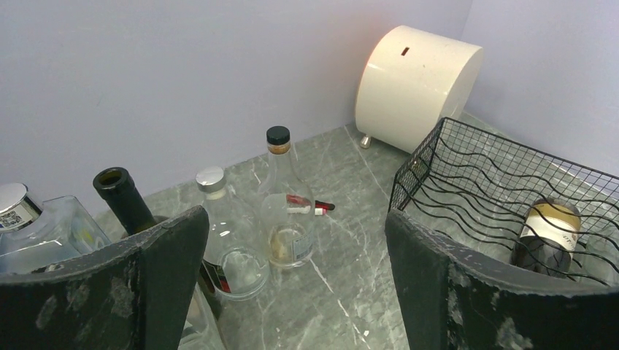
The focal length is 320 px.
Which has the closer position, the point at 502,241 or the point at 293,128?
the point at 502,241

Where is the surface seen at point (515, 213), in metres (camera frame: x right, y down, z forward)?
(0.401, 0.070, 0.605)

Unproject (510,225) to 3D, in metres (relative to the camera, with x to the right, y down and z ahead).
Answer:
(0.379, 0.091, 0.586)

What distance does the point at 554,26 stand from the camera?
0.661 m

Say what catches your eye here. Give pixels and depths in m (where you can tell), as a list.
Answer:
- dark bottle (124,200): 0.283 m
- square glass flask (36,233)
- black-cap bottle (285,219): 0.452 m
- silver-cap bottle (223,240): 0.407 m

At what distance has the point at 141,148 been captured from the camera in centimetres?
60.1

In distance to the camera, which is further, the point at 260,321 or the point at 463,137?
the point at 463,137

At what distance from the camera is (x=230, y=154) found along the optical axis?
70.8 cm

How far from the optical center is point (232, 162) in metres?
0.723

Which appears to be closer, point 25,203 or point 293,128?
point 25,203

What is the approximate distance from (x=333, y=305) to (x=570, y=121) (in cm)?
67.1

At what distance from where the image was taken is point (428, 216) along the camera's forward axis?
0.606 meters

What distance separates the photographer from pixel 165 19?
1.620 feet

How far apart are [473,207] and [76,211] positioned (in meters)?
0.633

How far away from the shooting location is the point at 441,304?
87mm

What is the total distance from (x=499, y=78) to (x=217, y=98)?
2.299ft

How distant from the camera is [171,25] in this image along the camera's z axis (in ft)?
1.652

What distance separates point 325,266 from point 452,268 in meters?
0.471
